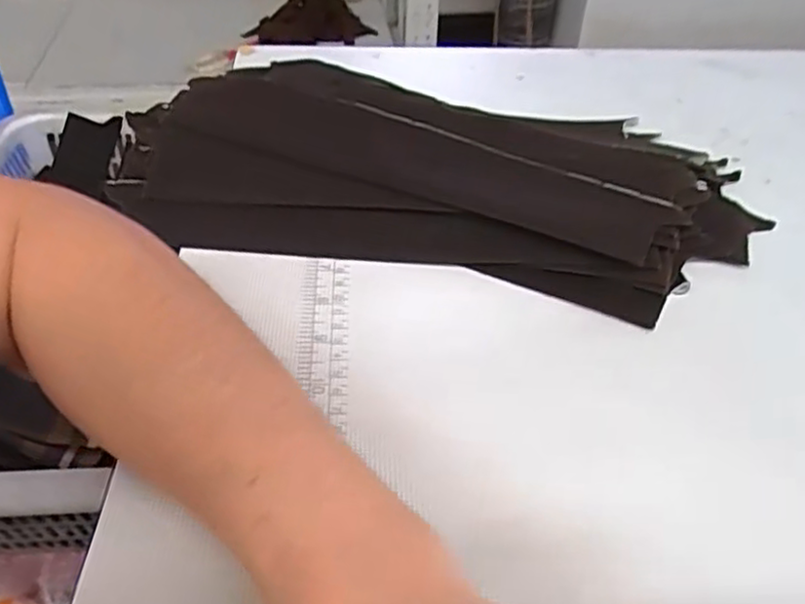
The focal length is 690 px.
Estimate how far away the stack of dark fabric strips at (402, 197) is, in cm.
38.8
